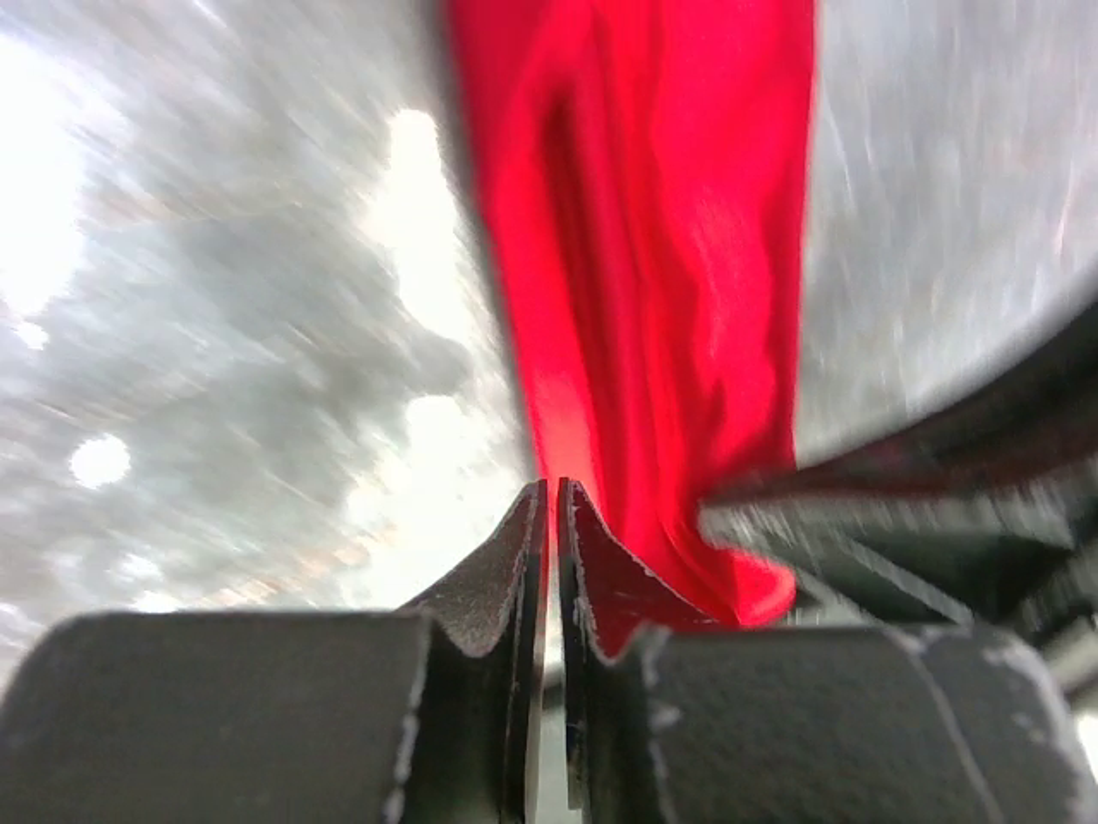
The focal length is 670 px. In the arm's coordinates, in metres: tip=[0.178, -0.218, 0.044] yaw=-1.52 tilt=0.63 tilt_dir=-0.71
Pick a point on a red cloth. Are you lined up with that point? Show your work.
Red cloth: at (642, 124)
Where the gripper would land if lowered straight down: (489, 431)
Offset right in the image ≈ 0.041 m
Offset up in the image ≈ 0.075 m
Image right, in the arm's axes = (cos(yaw), sin(yaw)) = (cos(-1.52), sin(-1.52)) = (0.051, -0.999)
Image up, in the arm's axes = (-sin(yaw), cos(yaw)) = (0.999, 0.051)
Move = offset right * image right + offset up * image up = 0.041 * (0.051, -0.999) + 0.075 * (0.999, 0.051) = (0.077, -0.037) m
Target = tip + move = (0.178, -0.218) + (0.077, -0.037) = (0.255, -0.255) m
Distance to move = sqrt(0.077^2 + (-0.037)^2) = 0.085 m
Lined up (within 0.02 m)? 0.085 >= 0.02, so no
